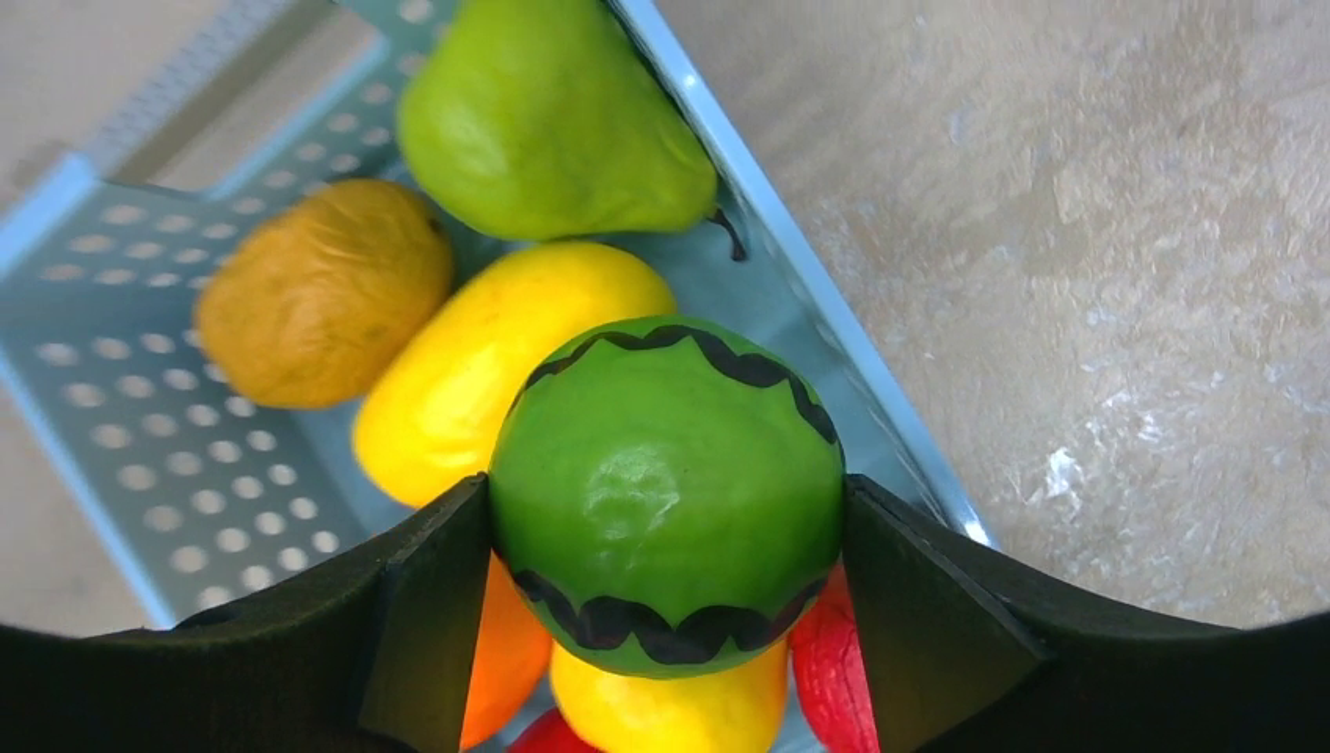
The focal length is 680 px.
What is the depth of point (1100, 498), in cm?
22.2
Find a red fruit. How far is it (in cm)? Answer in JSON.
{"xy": [824, 636], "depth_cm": 19.0}
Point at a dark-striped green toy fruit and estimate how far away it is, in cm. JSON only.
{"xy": [667, 469], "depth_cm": 11.7}
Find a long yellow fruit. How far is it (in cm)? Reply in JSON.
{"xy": [565, 286], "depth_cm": 19.1}
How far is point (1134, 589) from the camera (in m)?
0.224
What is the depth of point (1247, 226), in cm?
20.5
